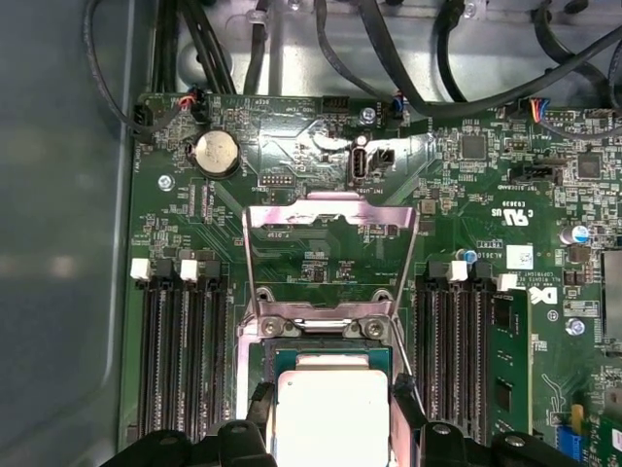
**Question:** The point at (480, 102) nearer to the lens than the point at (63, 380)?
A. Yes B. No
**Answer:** B. No

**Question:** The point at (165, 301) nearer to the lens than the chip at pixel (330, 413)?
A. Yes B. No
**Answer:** B. No

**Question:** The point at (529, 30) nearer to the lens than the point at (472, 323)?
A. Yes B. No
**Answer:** B. No

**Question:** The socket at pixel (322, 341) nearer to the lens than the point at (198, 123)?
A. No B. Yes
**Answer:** B. Yes

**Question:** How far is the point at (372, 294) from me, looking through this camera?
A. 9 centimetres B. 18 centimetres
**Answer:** B. 18 centimetres

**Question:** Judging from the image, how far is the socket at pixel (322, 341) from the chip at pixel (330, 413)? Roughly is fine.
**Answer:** 3 centimetres.

